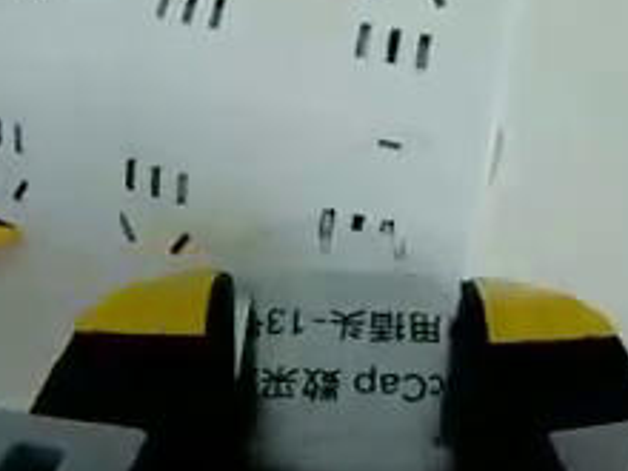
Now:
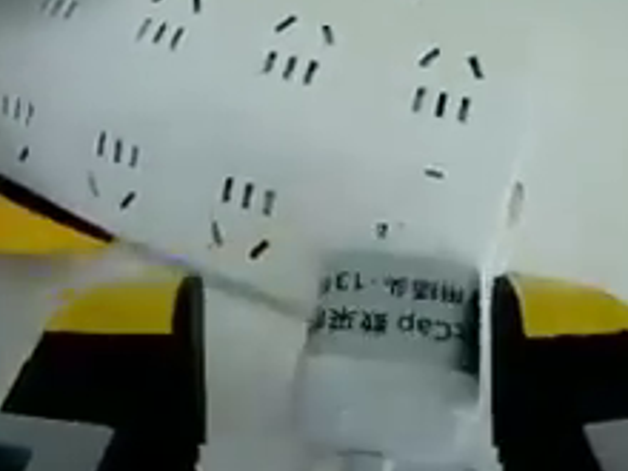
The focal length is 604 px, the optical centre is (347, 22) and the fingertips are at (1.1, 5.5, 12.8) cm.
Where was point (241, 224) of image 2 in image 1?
[153, 215]
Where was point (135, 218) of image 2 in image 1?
[32, 210]
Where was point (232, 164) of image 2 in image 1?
[132, 142]
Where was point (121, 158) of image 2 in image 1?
[3, 141]
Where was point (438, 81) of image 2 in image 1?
[387, 13]
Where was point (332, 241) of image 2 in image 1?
[266, 233]
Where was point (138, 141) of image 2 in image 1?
[19, 118]
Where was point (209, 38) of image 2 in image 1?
out of view
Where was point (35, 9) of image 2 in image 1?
out of view
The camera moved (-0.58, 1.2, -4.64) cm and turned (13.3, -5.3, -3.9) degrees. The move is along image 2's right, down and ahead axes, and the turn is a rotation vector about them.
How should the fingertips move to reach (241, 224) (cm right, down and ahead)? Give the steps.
In image 1: (153, 215)
Lens distortion: noticeable, but triangulation still works here
Corrected for the turn = (153, 215) rotated by (-13.3, 5.3, 3.9) degrees = (178, 363)
Shift in y = 363 - 224 = 139 px
Pixels from centre = 363 - 22 = 341 px
Depth = (focal length · move down - pixels from centre · move ahead) / shift = (604 · 1.2 - 341 · (-4.64)) / 139 = (724.8 - (-1582.24)) / 139 = 2307.04 / 139 = 16.6 cm
Right of the camera ≈ -3.1 cm
Down from the camera ≈ 5.8 cm
From the fingertips = (right, down, depth) - fingertips = (-3.1, 5.8, 16.6) - (1.1, 5.5, 12.8) = (-4.2, 0.3, 3.8) cm
If I closed now, would that point be between the fingertips? no
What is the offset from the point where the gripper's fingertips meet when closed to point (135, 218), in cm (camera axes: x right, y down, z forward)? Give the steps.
In image 1: (32, 210)
Lens distortion: noticeable, but triangulation still works here
Corrected for the turn = (32, 210) rotated by (-13.3, 5.3, 3.9) degrees = (55, 343)
Shift in y = 343 - 218 = 125 px
Pixels from centre = 343 - 22 = 321 px
Depth = (focal length · move down - pixels from centre · move ahead) / shift = (604 · 1.2 - 321 · (-4.64)) / 125 = (724.8 - (-1489.44)) / 125 = 2214.24 / 125 = 17.7 cm
Right of the camera ≈ -6.8 cm
Down from the camera ≈ 6.3 cm
From the fingertips = (right, down, depth) - fingertips = (-6.8, 6.3, 17.7) - (1.1, 5.5, 12.8) = (-7.9, 0.8, 4.9) cm
If I closed now, would that point be between the fingertips? no
